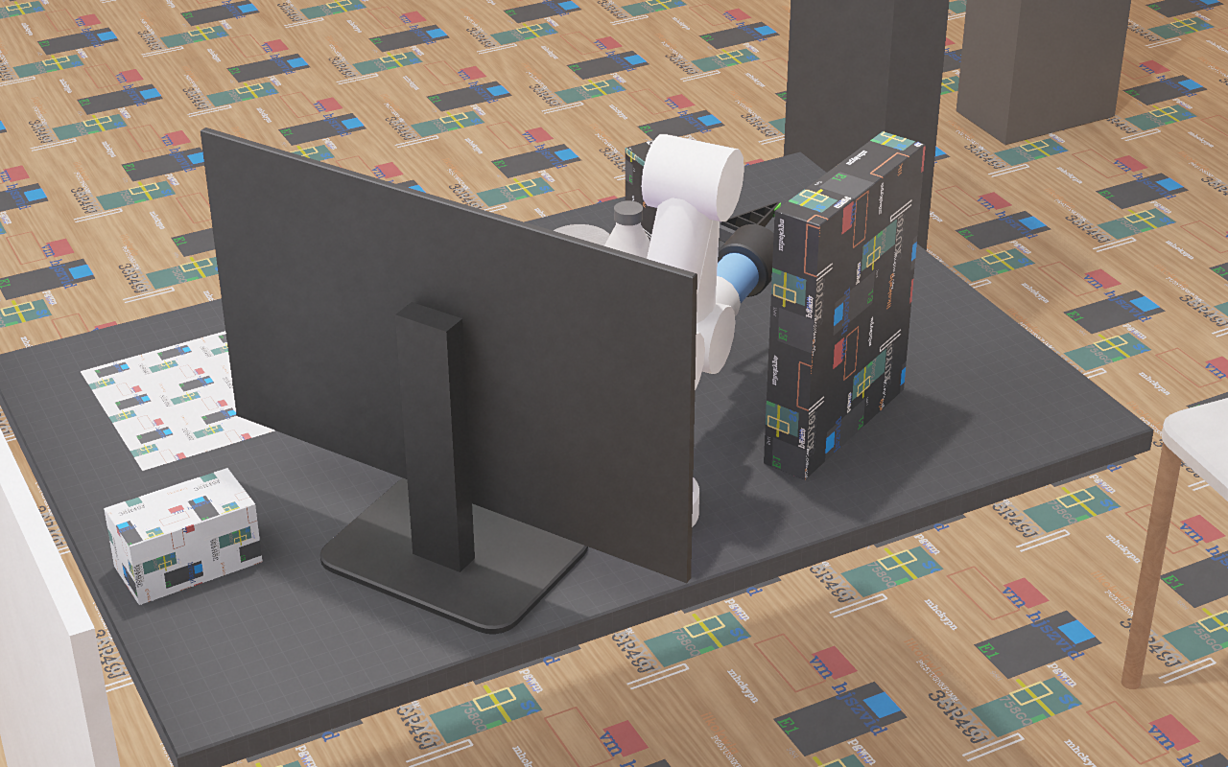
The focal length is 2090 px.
**Which lies at the greater depth: the box at pixel x=183, y=535 or the spot at x=732, y=87?**
the spot at x=732, y=87

**Tell me if the monitor at pixel x=459, y=379 is nearer to the camera than 90 centimetres. Write 1 for yes and 0 for no.**
0

**Could you check which is nearer to the camera, the spot at x=161, y=354 or the spot at x=519, y=598?**
the spot at x=519, y=598

**For this image, determine the depth of the spot at x=344, y=225.**
approx. 187 centimetres

